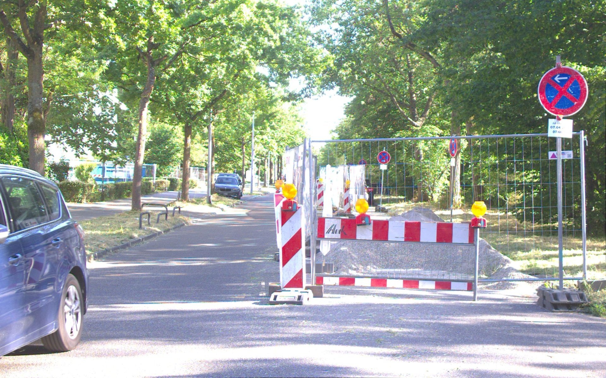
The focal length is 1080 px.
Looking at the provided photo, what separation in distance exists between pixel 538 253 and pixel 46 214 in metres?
12.2

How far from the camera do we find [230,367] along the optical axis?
8714mm

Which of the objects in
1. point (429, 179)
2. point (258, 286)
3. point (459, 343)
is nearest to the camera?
point (459, 343)

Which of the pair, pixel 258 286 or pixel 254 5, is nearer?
pixel 258 286

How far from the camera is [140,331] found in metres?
10.9

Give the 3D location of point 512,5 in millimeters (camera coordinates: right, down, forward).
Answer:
(4544, -3847, 23267)

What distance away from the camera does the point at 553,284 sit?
49.3ft

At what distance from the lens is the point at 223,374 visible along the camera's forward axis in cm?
832

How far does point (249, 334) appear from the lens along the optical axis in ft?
34.7

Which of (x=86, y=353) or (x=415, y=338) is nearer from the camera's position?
(x=86, y=353)

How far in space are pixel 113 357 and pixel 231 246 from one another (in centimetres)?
1474

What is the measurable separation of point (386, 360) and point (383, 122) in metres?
60.4

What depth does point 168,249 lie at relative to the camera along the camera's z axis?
2348 cm

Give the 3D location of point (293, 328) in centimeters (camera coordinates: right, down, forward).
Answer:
(-8, 144, 1092)

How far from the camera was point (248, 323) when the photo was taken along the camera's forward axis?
1127cm

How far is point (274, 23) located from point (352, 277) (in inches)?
842

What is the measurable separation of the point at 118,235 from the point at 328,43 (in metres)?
33.3

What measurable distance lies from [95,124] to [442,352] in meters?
45.9

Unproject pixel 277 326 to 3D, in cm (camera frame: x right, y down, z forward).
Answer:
(-24, 143, 1101)

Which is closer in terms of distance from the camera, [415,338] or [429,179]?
[415,338]

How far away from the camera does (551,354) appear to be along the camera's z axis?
9.60 m

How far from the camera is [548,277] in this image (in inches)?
628

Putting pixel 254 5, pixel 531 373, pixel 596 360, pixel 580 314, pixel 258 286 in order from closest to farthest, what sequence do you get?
pixel 531 373 → pixel 596 360 → pixel 580 314 → pixel 258 286 → pixel 254 5
